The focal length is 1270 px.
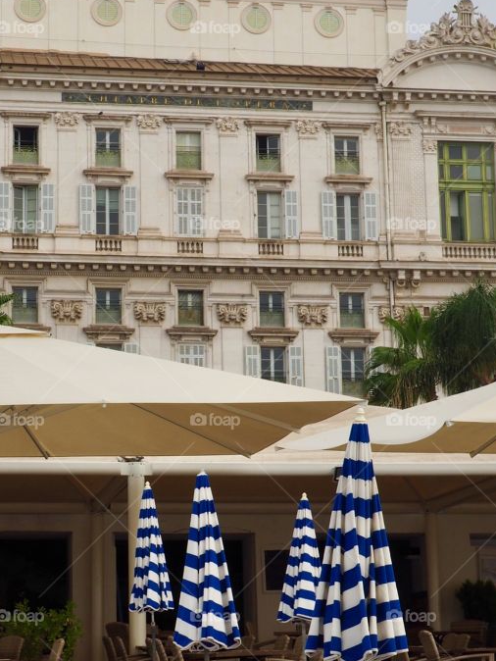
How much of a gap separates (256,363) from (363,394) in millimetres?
3604

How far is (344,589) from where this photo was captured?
5963 mm

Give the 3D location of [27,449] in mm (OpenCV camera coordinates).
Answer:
(-2079, 1125, 11876)

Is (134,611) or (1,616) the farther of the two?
(1,616)

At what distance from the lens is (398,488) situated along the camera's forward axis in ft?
51.9

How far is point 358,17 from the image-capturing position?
4509 cm

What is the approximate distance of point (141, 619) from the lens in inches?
541

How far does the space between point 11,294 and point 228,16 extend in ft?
46.7

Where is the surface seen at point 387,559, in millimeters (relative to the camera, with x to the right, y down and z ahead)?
(660, 1082, 5995)

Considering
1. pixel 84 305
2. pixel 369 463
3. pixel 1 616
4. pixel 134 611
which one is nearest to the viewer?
pixel 369 463

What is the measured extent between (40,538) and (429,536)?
19.0 ft

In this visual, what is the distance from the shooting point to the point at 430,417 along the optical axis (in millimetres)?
10391

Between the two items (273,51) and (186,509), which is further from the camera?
(273,51)

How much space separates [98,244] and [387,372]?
9.91 m

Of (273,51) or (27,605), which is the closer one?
(27,605)

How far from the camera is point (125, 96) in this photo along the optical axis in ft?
133

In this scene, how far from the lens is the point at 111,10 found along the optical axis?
43.3 m

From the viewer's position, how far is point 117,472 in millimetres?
14041

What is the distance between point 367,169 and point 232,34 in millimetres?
6895

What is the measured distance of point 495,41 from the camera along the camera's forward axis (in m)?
42.4

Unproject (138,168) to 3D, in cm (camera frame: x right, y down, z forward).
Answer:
(-348, -516, 4035)

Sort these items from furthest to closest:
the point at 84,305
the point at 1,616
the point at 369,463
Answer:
the point at 84,305 > the point at 1,616 > the point at 369,463

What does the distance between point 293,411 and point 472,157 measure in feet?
114
